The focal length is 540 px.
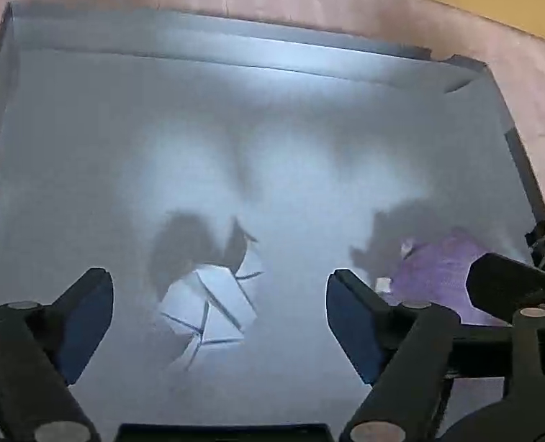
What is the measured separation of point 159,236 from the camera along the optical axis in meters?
0.237

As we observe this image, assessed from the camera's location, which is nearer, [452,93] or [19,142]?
[19,142]

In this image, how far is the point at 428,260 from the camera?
0.797 feet

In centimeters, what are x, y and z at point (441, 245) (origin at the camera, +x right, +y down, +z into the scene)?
(8.0, 1.3, 24.7)

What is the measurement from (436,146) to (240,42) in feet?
0.442

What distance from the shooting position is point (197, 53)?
27.9cm

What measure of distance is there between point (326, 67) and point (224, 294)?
0.161m

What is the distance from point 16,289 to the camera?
0.672 ft

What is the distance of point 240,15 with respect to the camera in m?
0.316

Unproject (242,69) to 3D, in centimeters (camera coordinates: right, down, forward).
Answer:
(-1.6, -8.4, 29.1)

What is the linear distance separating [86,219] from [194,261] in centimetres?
5.2

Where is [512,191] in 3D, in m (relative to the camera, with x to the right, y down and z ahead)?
(0.149, -0.014, 0.308)

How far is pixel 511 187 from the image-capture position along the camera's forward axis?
1.013 feet

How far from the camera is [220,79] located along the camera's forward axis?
0.928 feet

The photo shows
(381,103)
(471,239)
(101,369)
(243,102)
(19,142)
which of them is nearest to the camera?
(101,369)

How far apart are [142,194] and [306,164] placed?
0.287 feet

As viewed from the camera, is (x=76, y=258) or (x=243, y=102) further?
(x=243, y=102)

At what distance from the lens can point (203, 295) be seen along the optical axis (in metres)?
0.201

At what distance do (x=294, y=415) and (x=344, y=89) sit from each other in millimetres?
186

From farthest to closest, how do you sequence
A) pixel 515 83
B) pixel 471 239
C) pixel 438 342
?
1. pixel 515 83
2. pixel 471 239
3. pixel 438 342

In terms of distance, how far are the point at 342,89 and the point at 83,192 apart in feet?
0.533

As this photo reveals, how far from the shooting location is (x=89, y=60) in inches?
10.25
